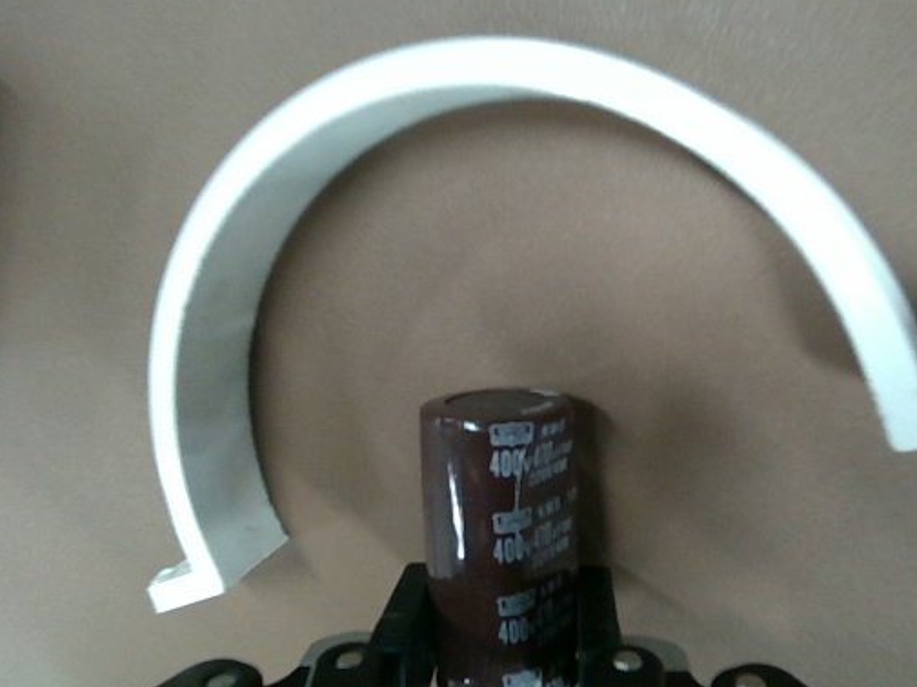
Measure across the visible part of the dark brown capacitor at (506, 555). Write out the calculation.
Physical size ≈ 3.0 cm
Edge pixels: (427, 558), (578, 553)
Apparent size = √((578 − 427)² + (558 − 553)²) = 151 px
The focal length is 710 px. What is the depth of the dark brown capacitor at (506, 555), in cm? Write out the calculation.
Depth = focal length × physical size ÷ apparent size = 710 × 3.0 ÷ 151 = 14.1 cm
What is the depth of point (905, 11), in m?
0.114
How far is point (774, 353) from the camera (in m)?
0.135
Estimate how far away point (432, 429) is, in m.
0.133
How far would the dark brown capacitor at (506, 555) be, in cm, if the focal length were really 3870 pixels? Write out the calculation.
Depth = focal length × physical size ÷ apparent size = 3870 × 3.0 ÷ 151 = 76.9 cm
